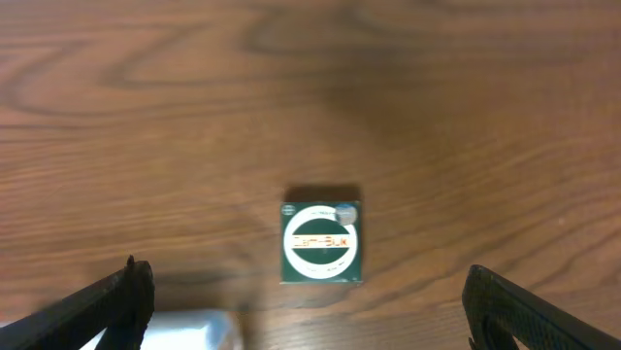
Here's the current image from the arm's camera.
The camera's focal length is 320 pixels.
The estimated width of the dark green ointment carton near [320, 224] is 6.1 centimetres.
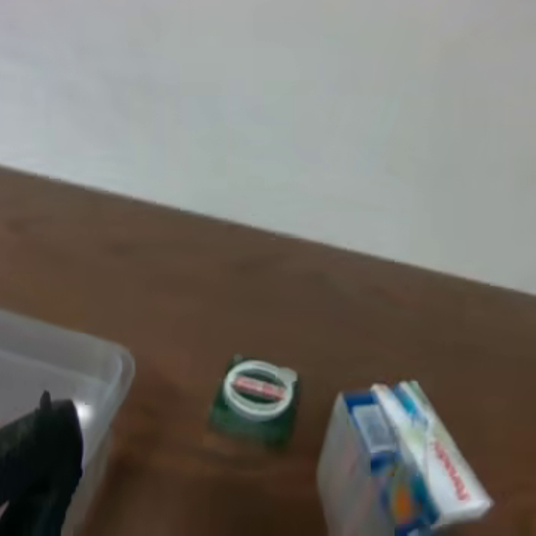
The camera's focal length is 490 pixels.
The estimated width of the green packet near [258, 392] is 6.4 centimetres.
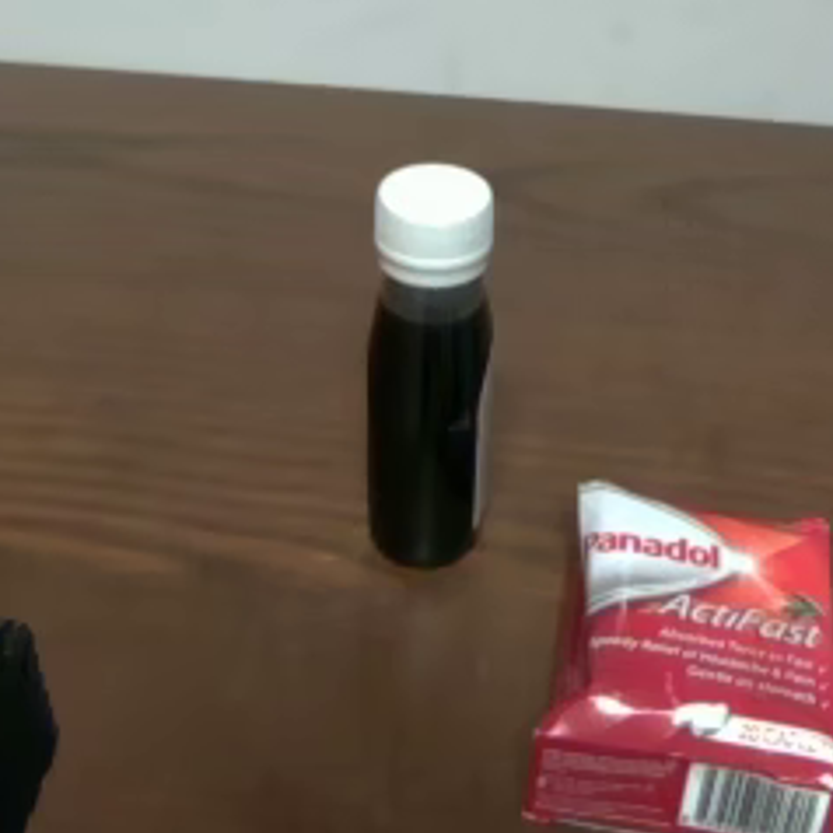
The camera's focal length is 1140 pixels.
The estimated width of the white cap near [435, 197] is 2.8 centimetres.
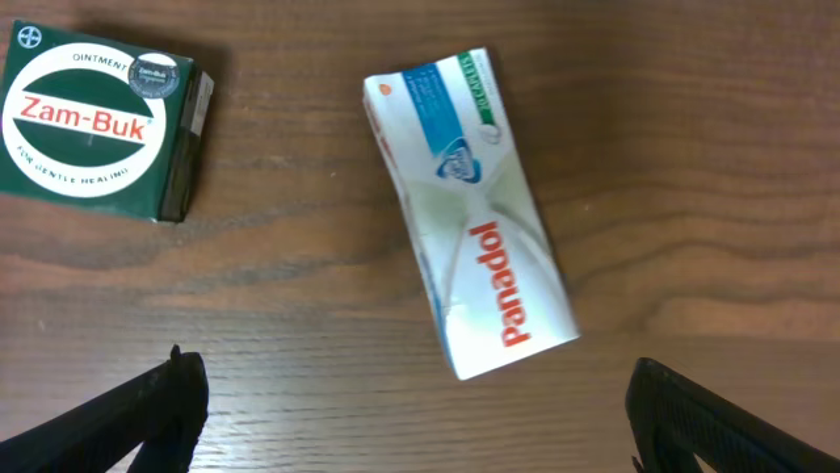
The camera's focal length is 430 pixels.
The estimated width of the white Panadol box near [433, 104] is 5.0 centimetres.
